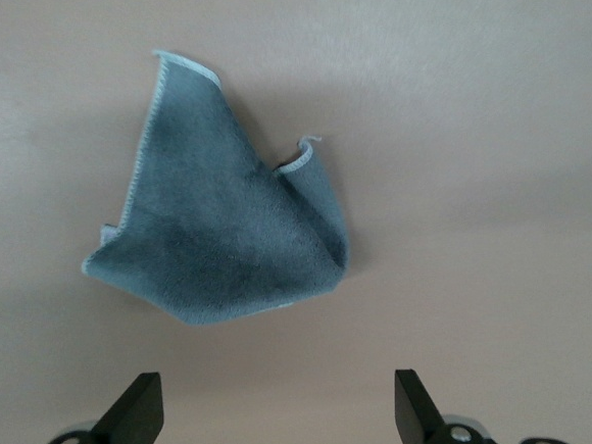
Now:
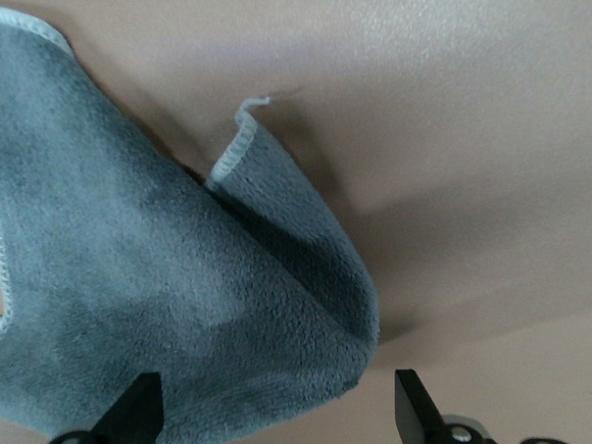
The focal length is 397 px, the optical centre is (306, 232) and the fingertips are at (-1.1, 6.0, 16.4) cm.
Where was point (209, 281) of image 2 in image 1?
[270, 223]
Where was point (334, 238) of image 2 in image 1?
[335, 213]
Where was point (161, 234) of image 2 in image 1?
[252, 193]
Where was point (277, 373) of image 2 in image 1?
[296, 276]
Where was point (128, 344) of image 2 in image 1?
[207, 253]
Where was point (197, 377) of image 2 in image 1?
[248, 275]
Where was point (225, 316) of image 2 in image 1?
[271, 244]
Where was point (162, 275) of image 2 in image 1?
[240, 216]
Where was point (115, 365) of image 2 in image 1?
[199, 263]
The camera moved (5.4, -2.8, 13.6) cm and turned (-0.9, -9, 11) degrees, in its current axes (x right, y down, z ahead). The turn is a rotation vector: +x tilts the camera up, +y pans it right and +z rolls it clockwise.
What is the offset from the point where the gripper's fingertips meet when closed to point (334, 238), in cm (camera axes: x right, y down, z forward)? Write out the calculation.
In image 1: (335, 213)
Lens distortion: small
With the camera's turn undone = (335, 213) rotated by (0.9, 9, -11) degrees = (394, 195)
Parallax in x = 394 - 334 = 60 px
Pixels from centre = 394 - 306 = 88 px
Depth = (focal length * move right - pixels from centre * move ahead) / parallax = (397 * 5.4 - 88 * 13.6) / 60 = (2143.8 - 1196.8) / 60 = 947 / 60 = 15.8 cm
Right of the camera = (x - centre x) * depth / focal length = (334 - 306) * 15.8 / 397 = 1.1 cm
Down from the camera = (y - centre y) * depth / focal length = (238 - 232) * 15.8 / 397 = 0.2 cm
From the fingertips = (right, down, depth) - fingertips = (1.1, 0.2, 15.8) - (-1.1, 6.0, 16.4) = (2.2, -5.8, -0.6) cm
Would closing now pinch that exact spot? no
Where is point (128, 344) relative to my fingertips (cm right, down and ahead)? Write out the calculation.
In image 1: (207, 253)
Lens distortion: small
With the camera's turn undone = (207, 253) rotated by (0.9, 9, -11) degrees = (276, 258)
Parallax in x = 276 - 128 = 148 px
Pixels from centre = 276 - 306 = -30 px
Depth = (focal length * move right - pixels from centre * move ahead) / parallax = (397 * 5.4 - (-30) * 13.6) / 148 = (2143.8 - (-408)) / 148 = 2551.8 / 148 = 17.2 cm
Right of the camera = (x - centre x) * depth / focal length = (128 - 306) * 17.2 / 397 = -7.7 cm
Down from the camera = (y - centre y) * depth / focal length = (344 - 232) * 17.2 / 397 = 4.9 cm
From the fingertips = (right, down, depth) - fingertips = (-7.7, 4.9, 17.2) - (-1.1, 6.0, 16.4) = (-6.6, -1.1, 0.8) cm
Would closing now pinch that exact spot? no
